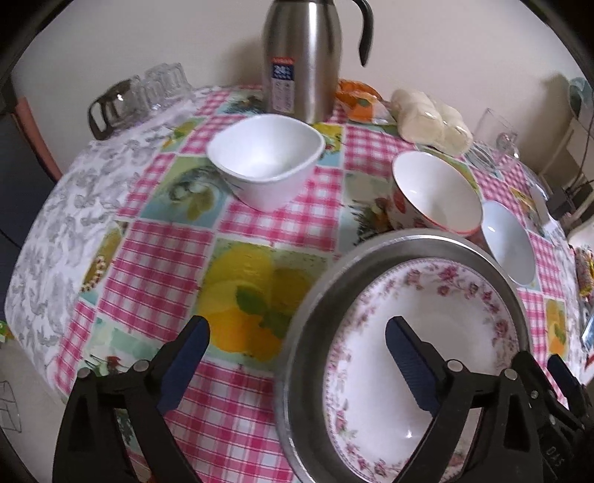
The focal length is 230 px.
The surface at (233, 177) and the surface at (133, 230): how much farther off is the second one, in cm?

Around 4.1 cm, I think.

